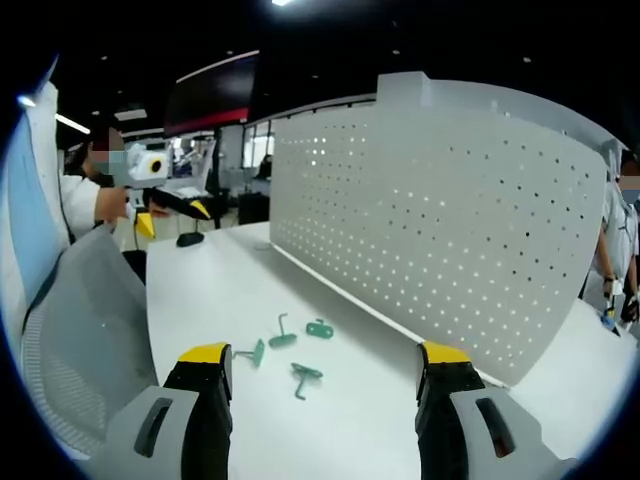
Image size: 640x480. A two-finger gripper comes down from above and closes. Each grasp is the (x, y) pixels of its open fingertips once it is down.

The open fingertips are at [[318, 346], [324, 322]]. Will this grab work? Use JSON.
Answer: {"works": true}

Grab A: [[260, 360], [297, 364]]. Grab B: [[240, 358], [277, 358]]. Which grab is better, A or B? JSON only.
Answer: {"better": "B", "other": "finger_hits_object"}

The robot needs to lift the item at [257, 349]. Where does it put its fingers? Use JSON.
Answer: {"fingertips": [[249, 353], [270, 357]]}

